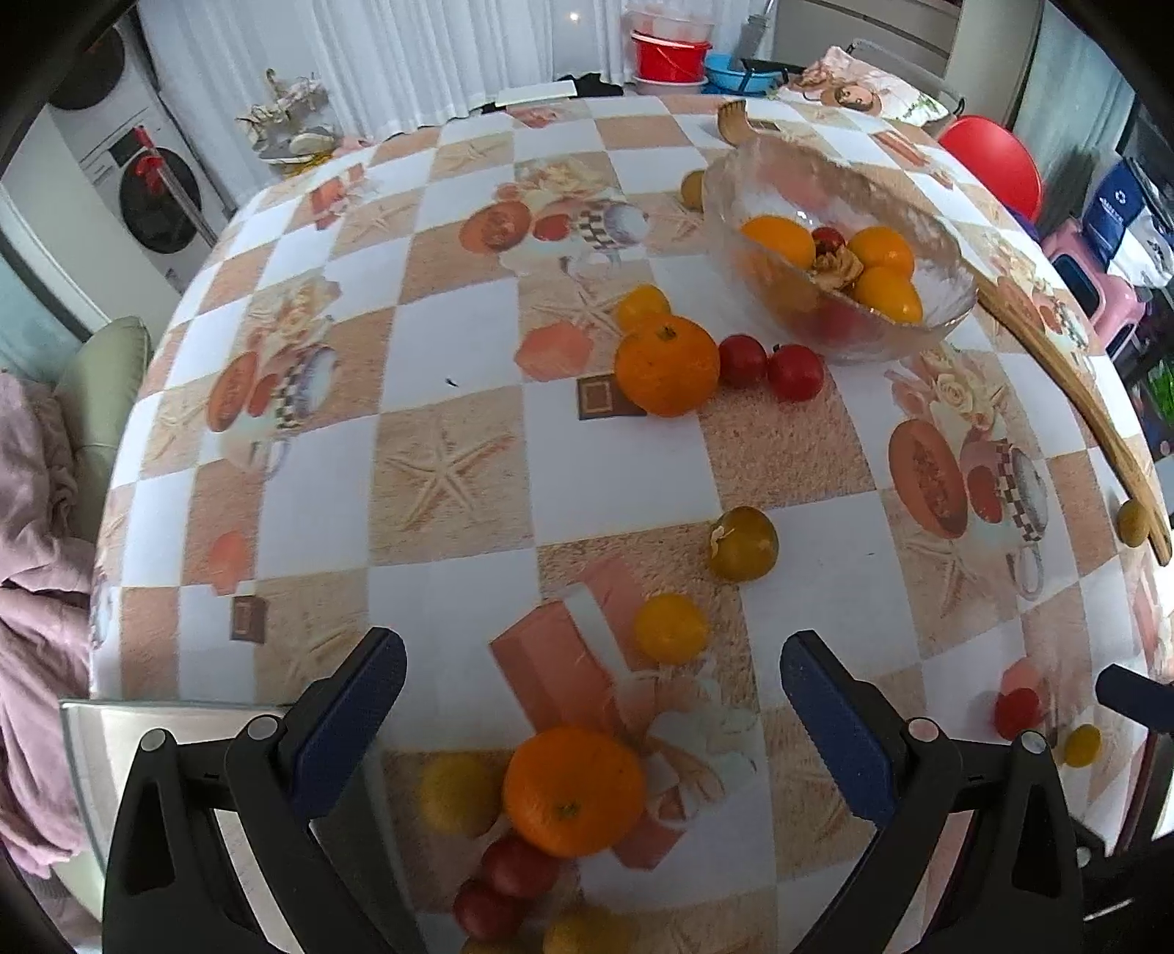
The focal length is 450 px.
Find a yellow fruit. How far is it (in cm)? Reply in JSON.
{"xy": [670, 628], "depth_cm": 12.3}
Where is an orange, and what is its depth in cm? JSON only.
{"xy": [573, 789], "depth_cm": 9.5}
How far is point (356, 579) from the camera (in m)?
0.149
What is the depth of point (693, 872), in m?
0.107
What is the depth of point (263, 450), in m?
0.174
